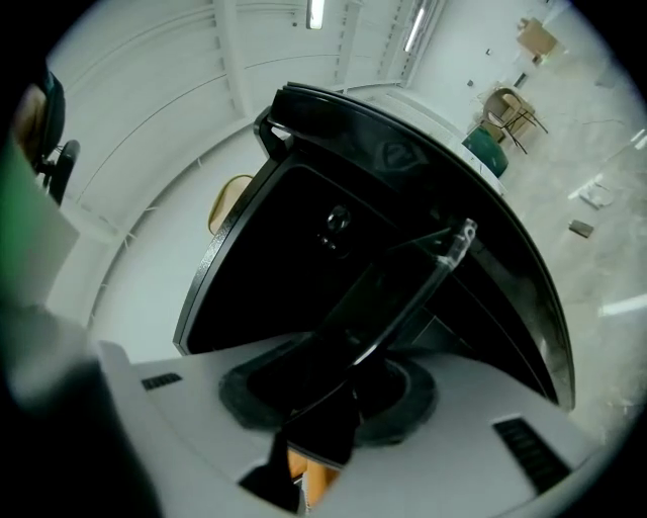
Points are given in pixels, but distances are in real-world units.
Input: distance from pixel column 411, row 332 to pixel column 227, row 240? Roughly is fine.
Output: About 0.49 metres.
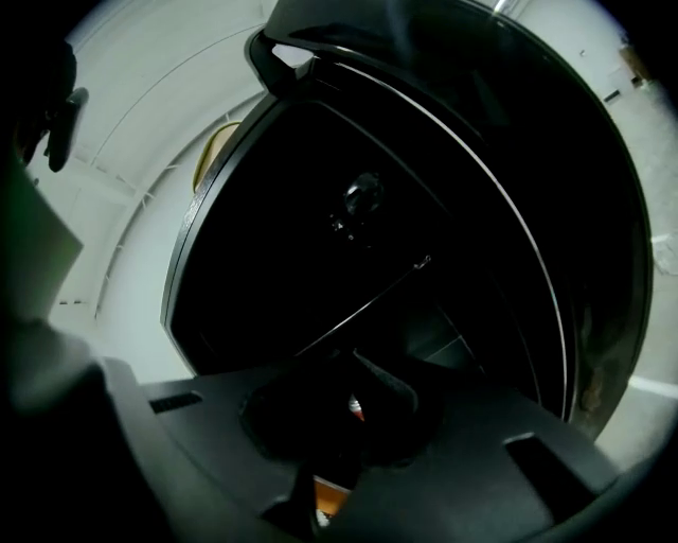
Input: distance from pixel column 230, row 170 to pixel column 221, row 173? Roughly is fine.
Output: About 0.01 metres.
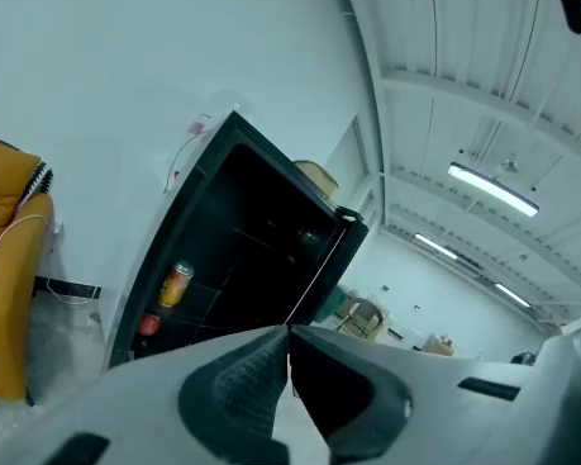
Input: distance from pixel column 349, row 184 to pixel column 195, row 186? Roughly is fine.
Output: About 3.04 metres.
